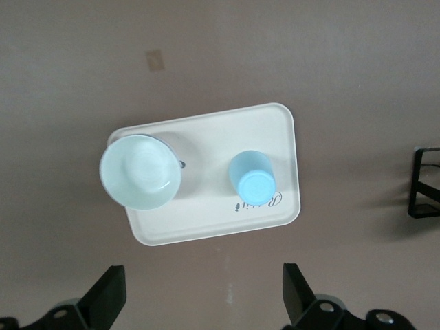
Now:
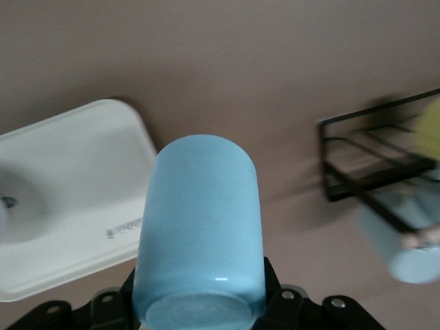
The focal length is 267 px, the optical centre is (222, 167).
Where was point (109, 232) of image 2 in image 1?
[238, 205]
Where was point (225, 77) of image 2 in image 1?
[357, 103]
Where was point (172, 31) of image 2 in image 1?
[331, 67]
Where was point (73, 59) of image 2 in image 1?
[263, 74]
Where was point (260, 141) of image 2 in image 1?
[369, 155]
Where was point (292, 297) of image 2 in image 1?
on the gripper
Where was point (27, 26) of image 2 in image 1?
[244, 50]
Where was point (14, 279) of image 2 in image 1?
[156, 229]
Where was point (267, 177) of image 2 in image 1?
[368, 186]
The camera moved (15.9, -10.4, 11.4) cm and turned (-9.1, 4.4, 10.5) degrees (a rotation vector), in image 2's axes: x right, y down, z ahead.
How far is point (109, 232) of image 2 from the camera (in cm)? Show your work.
Same point in image 1: (238, 205)
Lens distortion: small
Without the rotation = (238, 205) rotated by (9.1, -4.4, -10.5) degrees = (220, 161)
Shift in x = 220 - 109 = 111 px
Pixels from centre = 220 - 222 = -2 px
Depth = (focal length * move right - pixels from centre * move ahead) / shift = (267 * 15.9 - (-2) * 11.4) / 111 = (4245.3 - (-22.8)) / 111 = 4268.1 / 111 = 38.5 cm
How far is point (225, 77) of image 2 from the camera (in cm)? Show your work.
Same point in image 1: (357, 103)
Lens distortion: small
Without the rotation = (357, 103) rotated by (9.1, -4.4, -10.5) degrees = (321, 36)
Shift in x = 321 - 225 = 96 px
Pixels from centre = 321 - 222 = 99 px
Depth = (focal length * move right - pixels from centre * move ahead) / shift = (267 * 15.9 - 99 * 11.4) / 96 = (4245.3 - 1128.6) / 96 = 3116.7 / 96 = 32.5 cm
